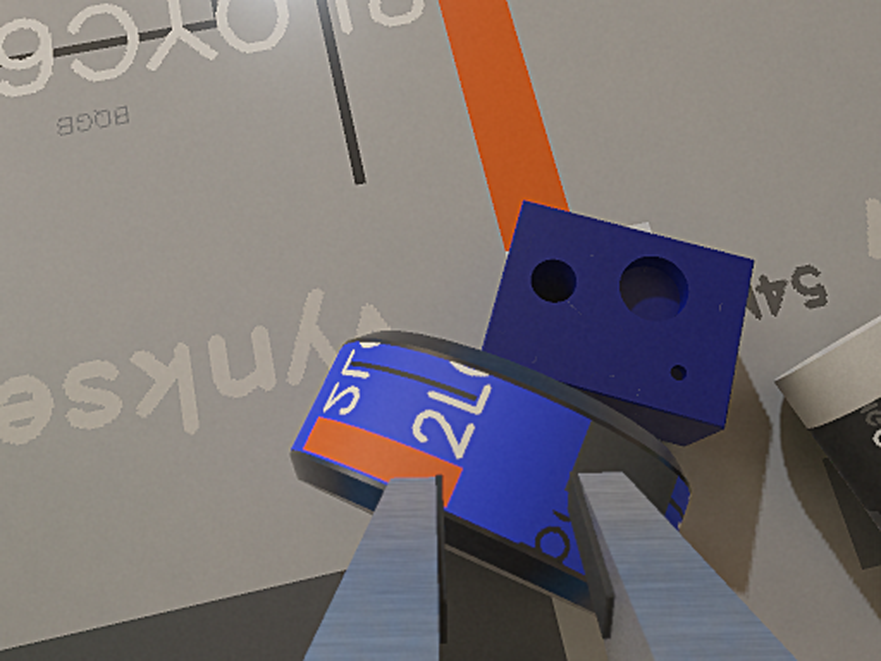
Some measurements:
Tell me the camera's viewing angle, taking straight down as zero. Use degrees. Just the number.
17
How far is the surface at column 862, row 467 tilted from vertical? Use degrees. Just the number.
12
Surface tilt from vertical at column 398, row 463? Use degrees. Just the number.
67
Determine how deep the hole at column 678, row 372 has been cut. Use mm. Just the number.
4
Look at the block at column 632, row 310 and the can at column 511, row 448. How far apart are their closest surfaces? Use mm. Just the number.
10
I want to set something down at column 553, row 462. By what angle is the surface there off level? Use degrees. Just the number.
12
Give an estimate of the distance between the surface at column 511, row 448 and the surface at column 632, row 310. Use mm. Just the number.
85
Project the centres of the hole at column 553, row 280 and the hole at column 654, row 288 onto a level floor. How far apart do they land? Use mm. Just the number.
26
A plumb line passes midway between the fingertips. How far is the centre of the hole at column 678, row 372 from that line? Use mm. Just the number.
61
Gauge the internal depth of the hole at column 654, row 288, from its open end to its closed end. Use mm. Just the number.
7
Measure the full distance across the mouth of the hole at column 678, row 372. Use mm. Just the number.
4
